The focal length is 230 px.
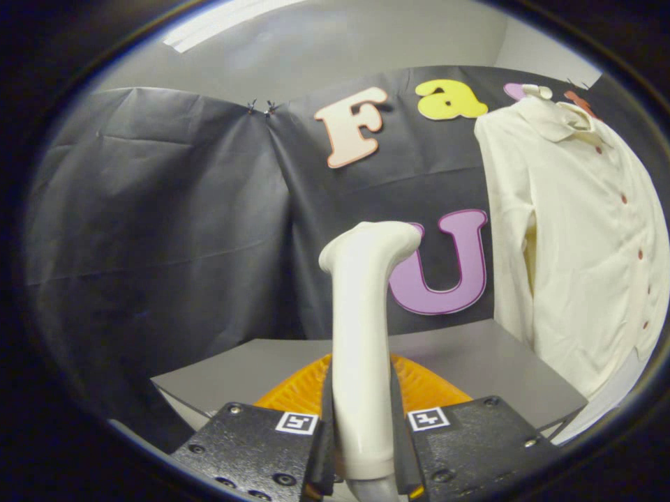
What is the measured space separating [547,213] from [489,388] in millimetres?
234

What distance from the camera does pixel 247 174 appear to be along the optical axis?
24.69 inches

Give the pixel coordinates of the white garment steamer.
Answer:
(361, 335)

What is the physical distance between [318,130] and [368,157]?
234 millimetres

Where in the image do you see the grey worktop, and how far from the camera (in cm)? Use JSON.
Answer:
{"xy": [470, 362], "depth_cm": 19.9}

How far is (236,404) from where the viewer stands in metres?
0.066

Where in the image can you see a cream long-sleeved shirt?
[581,237]

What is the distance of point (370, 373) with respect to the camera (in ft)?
0.322

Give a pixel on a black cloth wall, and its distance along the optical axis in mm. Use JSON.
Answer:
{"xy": [176, 209], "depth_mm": 452}

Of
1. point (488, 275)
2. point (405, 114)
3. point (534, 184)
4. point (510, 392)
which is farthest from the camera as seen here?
point (405, 114)

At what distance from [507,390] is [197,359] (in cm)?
54.6

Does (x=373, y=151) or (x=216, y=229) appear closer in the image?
(x=216, y=229)

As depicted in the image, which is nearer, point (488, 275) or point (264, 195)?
point (488, 275)

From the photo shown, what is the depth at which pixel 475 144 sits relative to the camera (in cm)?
49.0

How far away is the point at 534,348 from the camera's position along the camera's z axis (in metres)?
0.173

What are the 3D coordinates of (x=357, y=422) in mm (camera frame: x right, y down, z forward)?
(7, 90, 76)

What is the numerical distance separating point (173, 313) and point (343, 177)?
0.609 m

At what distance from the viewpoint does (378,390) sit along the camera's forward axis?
9.0 centimetres

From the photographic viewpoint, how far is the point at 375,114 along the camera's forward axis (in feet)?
1.961

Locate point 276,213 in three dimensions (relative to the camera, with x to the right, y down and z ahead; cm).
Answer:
(-16.5, -12.0, 62.1)

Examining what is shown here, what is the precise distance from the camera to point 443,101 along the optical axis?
0.525 m
